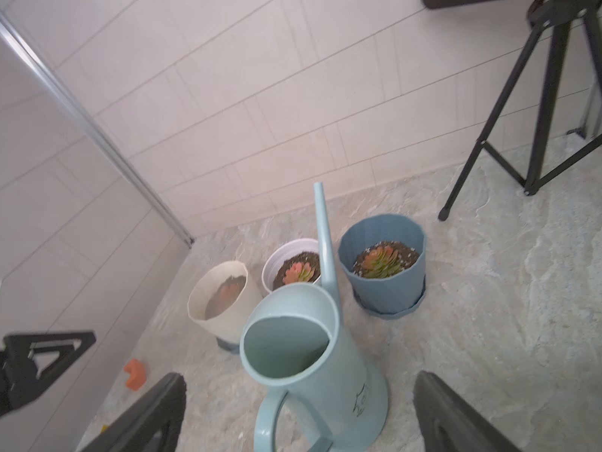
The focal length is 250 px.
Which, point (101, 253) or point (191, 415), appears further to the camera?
point (101, 253)

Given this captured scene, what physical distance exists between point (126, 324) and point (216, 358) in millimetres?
402

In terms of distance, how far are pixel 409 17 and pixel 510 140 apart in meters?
0.367

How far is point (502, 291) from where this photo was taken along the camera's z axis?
39.9cm

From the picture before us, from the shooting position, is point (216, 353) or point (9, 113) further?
point (9, 113)

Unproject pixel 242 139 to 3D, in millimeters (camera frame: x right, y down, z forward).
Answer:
(-170, -229, 740)

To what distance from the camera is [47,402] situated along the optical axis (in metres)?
0.548

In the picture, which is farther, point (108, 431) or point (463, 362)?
point (463, 362)

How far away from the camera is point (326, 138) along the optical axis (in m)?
0.702

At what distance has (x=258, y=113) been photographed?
2.257 ft

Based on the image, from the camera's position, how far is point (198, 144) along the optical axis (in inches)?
30.40

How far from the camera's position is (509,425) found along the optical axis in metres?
0.293

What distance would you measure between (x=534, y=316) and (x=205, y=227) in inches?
37.66

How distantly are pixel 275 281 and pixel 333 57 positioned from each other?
0.481 metres

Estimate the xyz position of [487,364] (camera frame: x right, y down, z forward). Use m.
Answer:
(0.258, 0.179, 0.342)

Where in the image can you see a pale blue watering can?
(312, 351)

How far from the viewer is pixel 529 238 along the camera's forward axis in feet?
1.439

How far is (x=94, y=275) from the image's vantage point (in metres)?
0.706
